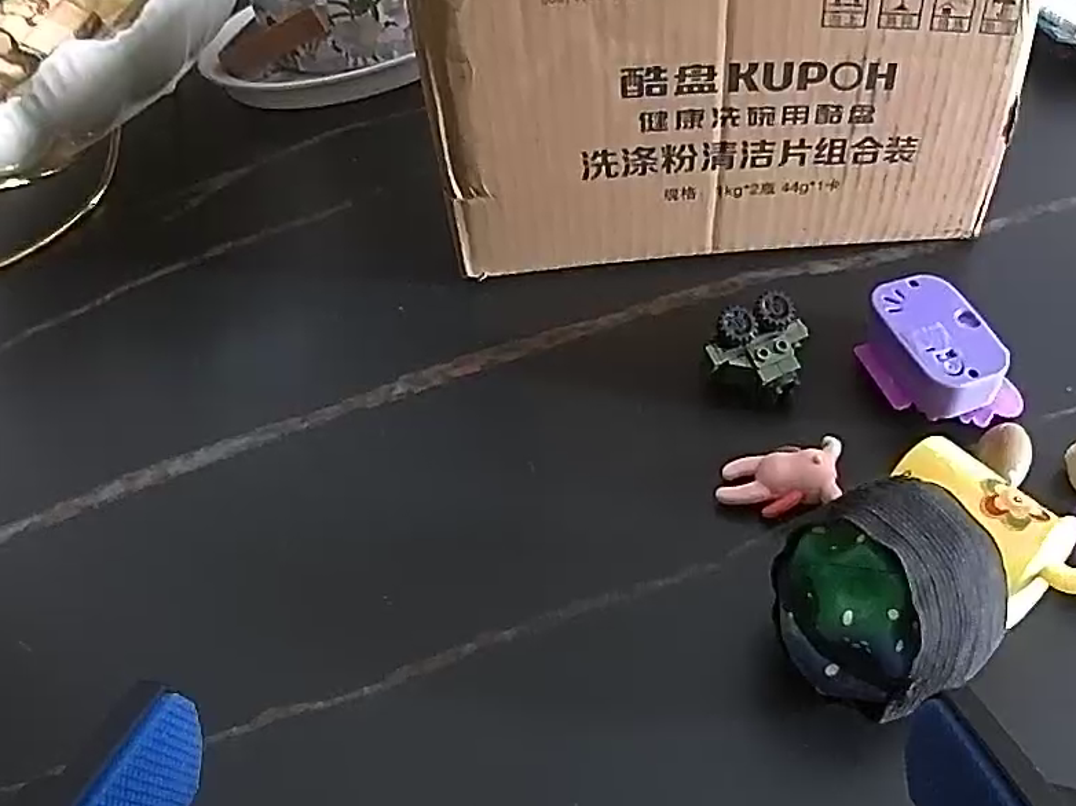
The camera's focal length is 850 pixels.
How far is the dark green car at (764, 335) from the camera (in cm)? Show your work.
Actual span ~ 4.0 cm
Edge pixels: (738, 395), (783, 294)
Span in the image = sqrt((783 - 738)**2 + (395 - 294)**2) = 111 px
Depth = focal length * actual span / span in the image = 850 * 4.0 / 111 = 30.6 cm
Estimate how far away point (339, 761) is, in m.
0.232
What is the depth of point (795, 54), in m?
0.271
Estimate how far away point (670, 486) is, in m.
0.283
